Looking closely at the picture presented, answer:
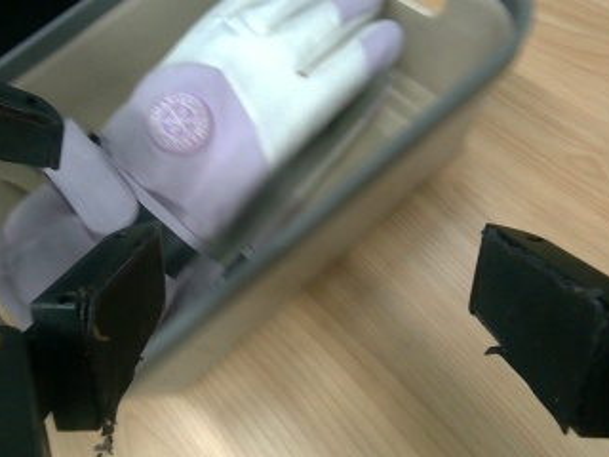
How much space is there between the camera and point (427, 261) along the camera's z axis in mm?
227

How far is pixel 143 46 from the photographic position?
25.9 centimetres

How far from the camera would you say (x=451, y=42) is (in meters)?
0.226

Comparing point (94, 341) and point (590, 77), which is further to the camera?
point (590, 77)

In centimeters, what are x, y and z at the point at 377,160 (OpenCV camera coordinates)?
(2.7, -2.5, 15.6)

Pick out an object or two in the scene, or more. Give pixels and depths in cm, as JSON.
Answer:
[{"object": "white glove", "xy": [244, 124], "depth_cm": 19.2}]

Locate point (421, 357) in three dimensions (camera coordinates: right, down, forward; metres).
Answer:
(0.057, 0.064, 0.209)

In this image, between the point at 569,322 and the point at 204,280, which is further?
the point at 204,280

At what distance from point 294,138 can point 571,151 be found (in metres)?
0.164

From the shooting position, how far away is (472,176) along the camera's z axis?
0.799 ft

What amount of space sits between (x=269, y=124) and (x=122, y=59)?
13.4 cm

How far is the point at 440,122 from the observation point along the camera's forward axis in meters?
0.168

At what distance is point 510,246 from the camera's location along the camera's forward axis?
0.285 feet

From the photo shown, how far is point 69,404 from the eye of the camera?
0.064m

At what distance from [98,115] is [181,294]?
0.514 feet

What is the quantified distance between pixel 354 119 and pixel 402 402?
0.148 metres

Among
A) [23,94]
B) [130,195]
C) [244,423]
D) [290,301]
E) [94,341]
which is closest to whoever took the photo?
[94,341]

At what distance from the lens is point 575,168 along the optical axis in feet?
0.778
